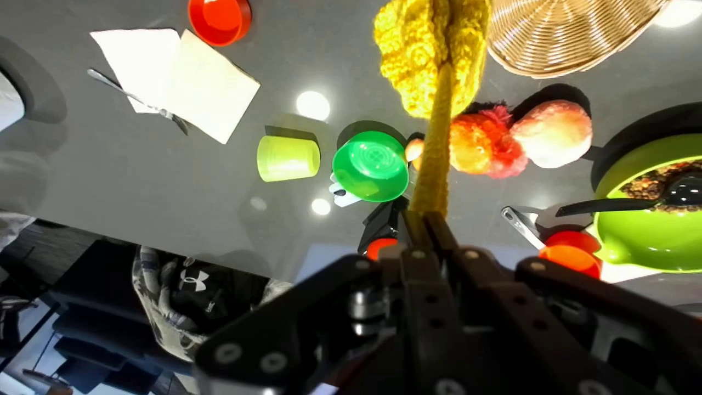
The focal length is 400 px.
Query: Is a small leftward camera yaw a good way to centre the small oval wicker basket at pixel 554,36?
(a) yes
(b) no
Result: b
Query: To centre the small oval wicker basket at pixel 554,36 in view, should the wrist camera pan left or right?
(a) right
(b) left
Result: a
